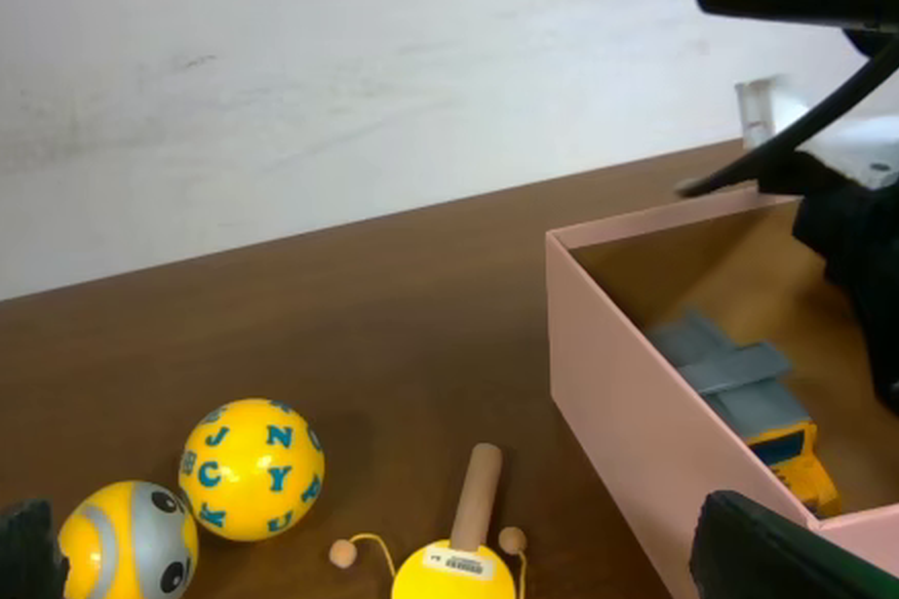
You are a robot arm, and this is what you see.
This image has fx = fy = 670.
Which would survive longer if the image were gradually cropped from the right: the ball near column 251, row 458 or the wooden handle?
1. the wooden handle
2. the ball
2.
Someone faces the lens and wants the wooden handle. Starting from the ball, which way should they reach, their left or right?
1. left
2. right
1.
